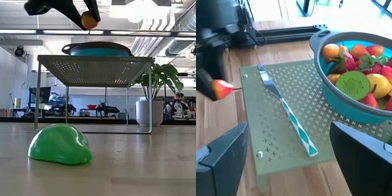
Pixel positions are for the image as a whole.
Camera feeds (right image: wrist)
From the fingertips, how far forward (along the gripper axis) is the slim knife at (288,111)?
The remaining forward travel before the fingers are even with the slim knife at (288,111) is 18.6 cm.
